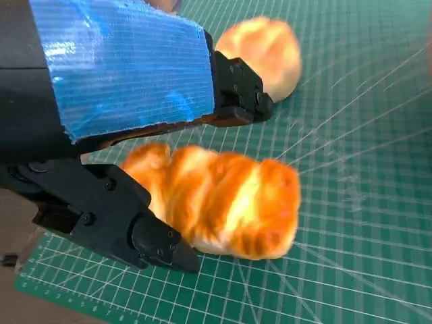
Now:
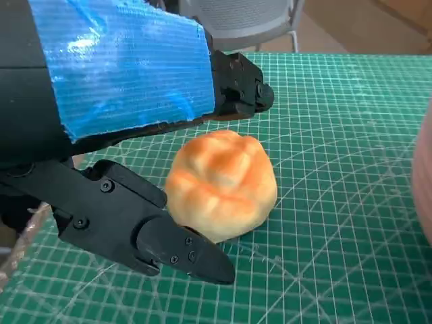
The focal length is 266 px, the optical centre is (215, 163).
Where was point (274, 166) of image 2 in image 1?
[305, 57]
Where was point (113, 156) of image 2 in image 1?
hidden
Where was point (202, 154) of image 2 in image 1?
[239, 33]
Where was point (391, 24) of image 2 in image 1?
out of view
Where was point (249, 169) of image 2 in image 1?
[276, 41]
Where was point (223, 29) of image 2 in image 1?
out of view
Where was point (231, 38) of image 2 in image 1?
out of view
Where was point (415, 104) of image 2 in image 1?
out of view
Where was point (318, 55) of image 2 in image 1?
out of view
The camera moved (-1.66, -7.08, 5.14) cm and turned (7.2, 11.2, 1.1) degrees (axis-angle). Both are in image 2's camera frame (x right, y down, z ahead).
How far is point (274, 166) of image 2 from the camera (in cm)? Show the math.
Match in image 1: (305, 57)
Lens distortion: small
Corrected for the turn = (305, 57) rotated by (-7.2, -11.2, -1.1) degrees = (246, 97)
Shift in y = 97 - 166 = -69 px
Pixels from centre = 97 - 163 = -66 px
Depth = (focal length × move down - pixels from centre × move ahead) / shift = (266 × (-7.08) - (-66) × 5.14) / (-69) = (-1883.28 - (-339.24)) / (-69) = -1544.04 / (-69) = 22.4 cm
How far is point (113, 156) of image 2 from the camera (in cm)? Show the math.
Match in image 1: hidden, so can't triangulate
Depth ≈ 23.6 cm
